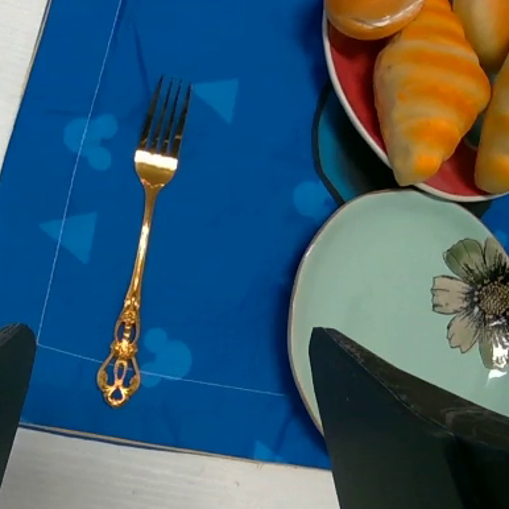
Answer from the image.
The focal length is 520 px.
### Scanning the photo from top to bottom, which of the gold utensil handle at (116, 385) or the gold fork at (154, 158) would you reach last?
the gold utensil handle

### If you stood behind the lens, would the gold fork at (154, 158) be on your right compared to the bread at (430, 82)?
no

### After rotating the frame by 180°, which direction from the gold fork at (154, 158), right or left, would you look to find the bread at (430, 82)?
left

